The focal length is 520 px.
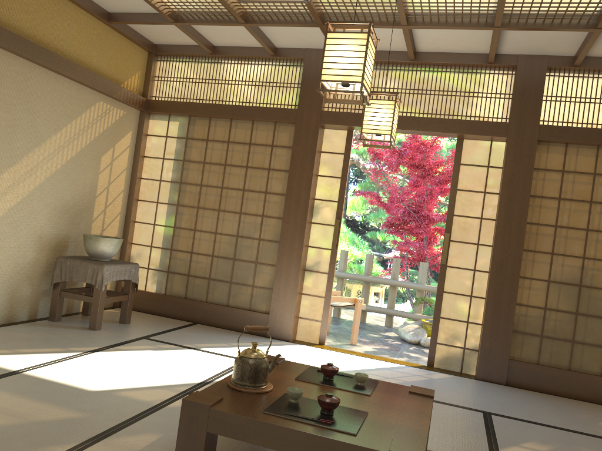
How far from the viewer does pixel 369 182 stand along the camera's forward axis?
1134cm

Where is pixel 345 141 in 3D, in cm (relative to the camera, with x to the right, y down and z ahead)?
(46, -87, 538)

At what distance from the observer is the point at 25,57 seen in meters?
4.25

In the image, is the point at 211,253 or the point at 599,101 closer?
the point at 599,101

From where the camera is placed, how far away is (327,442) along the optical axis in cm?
201

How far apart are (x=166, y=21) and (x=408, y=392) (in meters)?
3.99

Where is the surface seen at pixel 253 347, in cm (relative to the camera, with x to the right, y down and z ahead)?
(-23, 59, 250)

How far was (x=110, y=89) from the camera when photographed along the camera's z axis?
207 inches

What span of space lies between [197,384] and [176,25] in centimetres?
336

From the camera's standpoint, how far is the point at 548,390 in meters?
4.60

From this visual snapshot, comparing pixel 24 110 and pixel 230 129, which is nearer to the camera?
pixel 24 110

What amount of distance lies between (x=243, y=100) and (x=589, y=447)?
4356 millimetres

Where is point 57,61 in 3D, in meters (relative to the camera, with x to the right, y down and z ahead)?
(-2.13, -1.43, 4.56)

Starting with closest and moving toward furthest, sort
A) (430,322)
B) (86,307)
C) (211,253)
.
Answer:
(86,307), (211,253), (430,322)

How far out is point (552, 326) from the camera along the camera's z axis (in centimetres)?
466

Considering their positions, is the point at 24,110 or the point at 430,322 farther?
the point at 430,322

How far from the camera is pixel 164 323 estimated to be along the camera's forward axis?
5.28 m

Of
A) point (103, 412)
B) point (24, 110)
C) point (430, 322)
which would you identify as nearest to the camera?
point (103, 412)

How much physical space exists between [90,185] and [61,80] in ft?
3.47

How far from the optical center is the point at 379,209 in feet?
37.1

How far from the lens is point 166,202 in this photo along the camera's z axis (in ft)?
19.1

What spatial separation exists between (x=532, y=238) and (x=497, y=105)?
4.20 feet

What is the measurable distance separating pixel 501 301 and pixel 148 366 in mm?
3078
